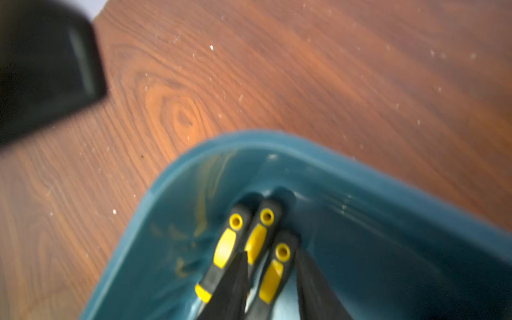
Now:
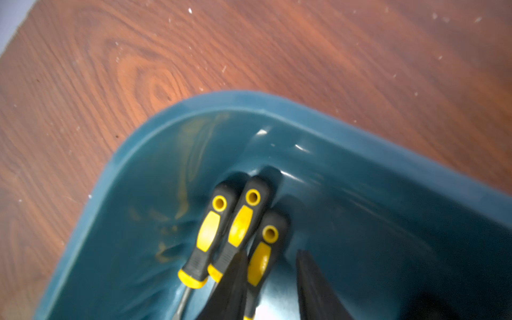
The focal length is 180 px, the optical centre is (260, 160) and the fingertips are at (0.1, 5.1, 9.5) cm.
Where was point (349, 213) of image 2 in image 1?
[356, 233]
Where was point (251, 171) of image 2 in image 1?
[265, 191]
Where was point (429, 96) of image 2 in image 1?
[431, 124]
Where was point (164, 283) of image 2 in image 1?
[181, 297]
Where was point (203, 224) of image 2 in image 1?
[220, 241]
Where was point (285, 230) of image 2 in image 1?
[296, 248]
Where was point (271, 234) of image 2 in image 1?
[284, 253]
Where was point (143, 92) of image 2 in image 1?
[167, 117]
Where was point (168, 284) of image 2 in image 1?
[185, 298]
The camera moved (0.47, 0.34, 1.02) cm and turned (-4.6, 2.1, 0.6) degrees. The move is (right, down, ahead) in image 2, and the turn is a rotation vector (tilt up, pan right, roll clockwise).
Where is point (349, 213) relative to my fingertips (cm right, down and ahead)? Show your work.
Same point in image 1: (356, 233)
Lens distortion: small
Without the rotation = (356, 233) rotated by (4.6, -2.1, -0.6) degrees = (346, 215)
Shift in x = 346 - 349 = -3 px, too small to triangulate
Depth: about 10.3 cm
Right of the camera: about 5.1 cm
Down from the camera: about 2.8 cm
Offset = (right, down, depth) - fingertips = (5.1, 2.8, 10.3) - (0.1, 5.1, 9.5) = (5.0, -2.3, 0.8) cm
Between the fingers? no
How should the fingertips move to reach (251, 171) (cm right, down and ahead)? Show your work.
Same point in image 1: (265, 191)
Lens distortion: small
Without the rotation = (265, 191) rotated by (4.6, -2.1, -0.6) degrees = (259, 176)
Shift in x = 259 - 251 = 8 px, too small to triangulate
Depth: about 11.2 cm
Right of the camera = (x - centre x) * depth / focal length = (251 - 260) * 11.2 / 180 = -0.6 cm
Down from the camera = (y - centre y) * depth / focal length = (171 - 160) * 11.2 / 180 = 0.7 cm
Offset = (right, down, depth) - fingertips = (-0.6, 0.7, 11.2) - (0.1, 5.1, 9.5) = (-0.7, -4.4, 1.7) cm
Between the fingers? no
